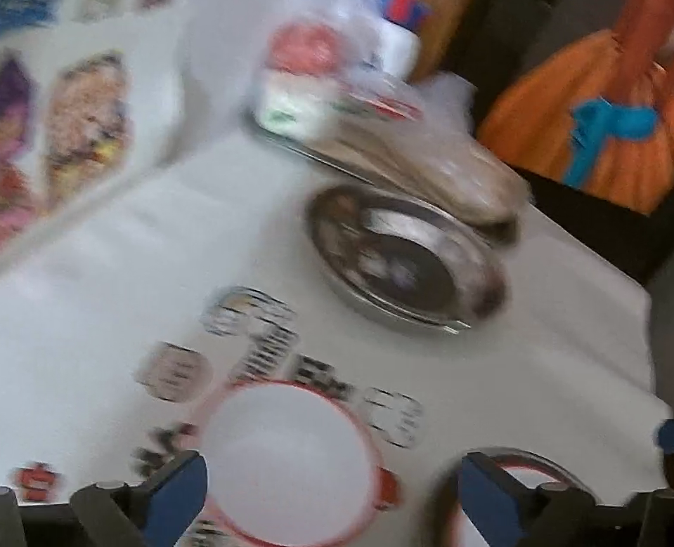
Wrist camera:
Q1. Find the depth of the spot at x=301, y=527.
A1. Approx. 203 mm

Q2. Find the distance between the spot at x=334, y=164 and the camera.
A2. Approx. 507 mm

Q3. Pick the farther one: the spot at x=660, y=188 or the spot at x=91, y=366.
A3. The spot at x=660, y=188

